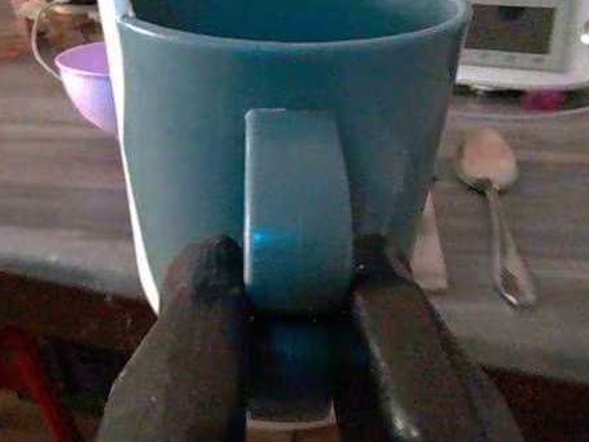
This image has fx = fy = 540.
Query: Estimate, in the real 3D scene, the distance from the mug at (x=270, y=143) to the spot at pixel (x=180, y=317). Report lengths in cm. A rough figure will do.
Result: Approximately 3 centimetres
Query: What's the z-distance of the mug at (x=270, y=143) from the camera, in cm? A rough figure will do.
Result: Approximately 9 centimetres
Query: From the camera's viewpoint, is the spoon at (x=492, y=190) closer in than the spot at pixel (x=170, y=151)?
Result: No
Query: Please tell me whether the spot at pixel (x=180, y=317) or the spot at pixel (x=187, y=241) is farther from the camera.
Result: The spot at pixel (x=187, y=241)
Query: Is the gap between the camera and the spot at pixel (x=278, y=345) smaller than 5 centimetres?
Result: No
